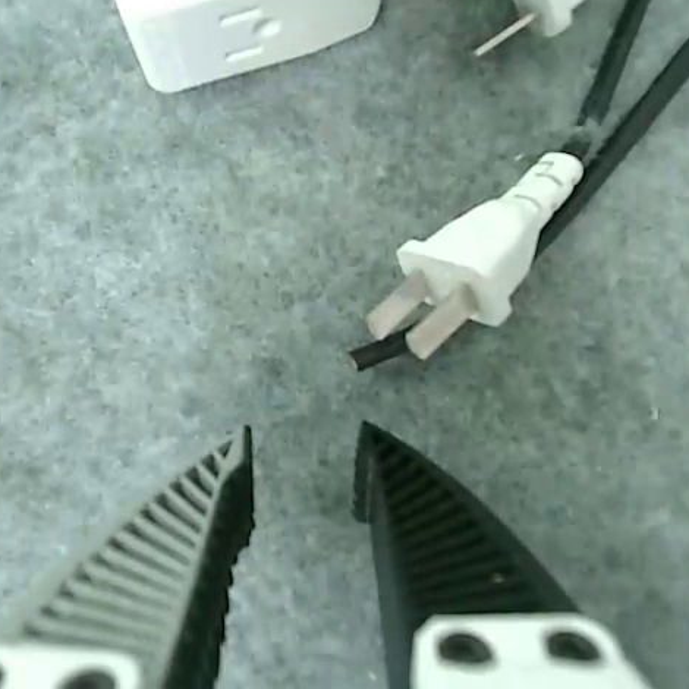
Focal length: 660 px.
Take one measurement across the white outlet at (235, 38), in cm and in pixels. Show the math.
True size ~ 4.0 cm
Edges: (129, 38), (346, 38)
Size in the image = 346 - 129 = 217 px
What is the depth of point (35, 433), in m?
0.12
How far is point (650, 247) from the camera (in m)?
0.13
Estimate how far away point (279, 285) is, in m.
0.12
